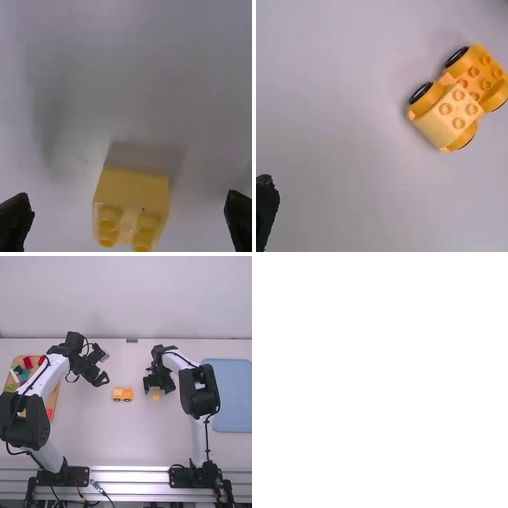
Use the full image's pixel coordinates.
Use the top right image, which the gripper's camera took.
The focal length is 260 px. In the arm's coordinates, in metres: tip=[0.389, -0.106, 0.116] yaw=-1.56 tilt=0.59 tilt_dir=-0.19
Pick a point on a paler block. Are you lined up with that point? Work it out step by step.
Paler block: at (450, 116)
Going straight down, the gripper lands at: (382, 152)
Error right in the picture ≈ 0.052 m
Error up in the picture ≈ 0.031 m
Picture right, in the arm's axes = (cos(yaw), sin(yaw)) = (cos(-1.56), sin(-1.56)) = (0.011, -1.000)
Picture up, in the arm's axes = (-sin(yaw), cos(yaw)) = (1.000, 0.011)
Move = error right × picture right + error up × picture up = 0.052 × (0.011, -1.000) + 0.031 × (1.000, 0.011) = (0.032, -0.052) m
New position = tip + move = (0.389, -0.106) + (0.032, -0.052) = (0.421, -0.158) m
Distance to move = √(0.032² + (-0.052)²) = 0.061 m
Lined up (within 0.02 m)? 0.061 ≥ 0.02, so no
